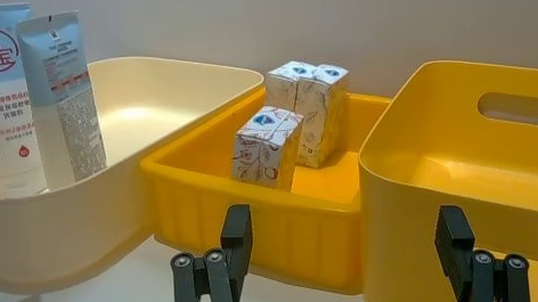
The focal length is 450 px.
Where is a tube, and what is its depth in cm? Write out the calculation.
Location: (50, 43)
Edges: (32, 106), (93, 94)
Size in pixels = sqrt((93 - 32)^2 + (106 - 94)^2) = 62 px
Actual size: about 5.1 cm
Depth = focal length * actual size / size in pixels = 450 * 5.1 / 62 = 37.0 cm
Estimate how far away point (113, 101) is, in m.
0.618
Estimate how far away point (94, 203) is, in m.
0.311
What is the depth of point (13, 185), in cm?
41.5
